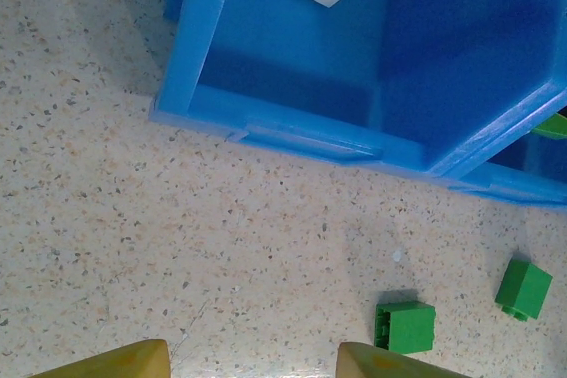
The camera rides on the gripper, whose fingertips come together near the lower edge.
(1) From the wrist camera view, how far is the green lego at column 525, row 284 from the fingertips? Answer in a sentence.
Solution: From the end effector fingertips to the green lego at column 525, row 284 it is 12 in.
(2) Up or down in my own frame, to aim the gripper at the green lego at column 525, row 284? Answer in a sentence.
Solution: In gripper coordinates, pointing straight at the green lego at column 525, row 284 requires the gripper to move down.
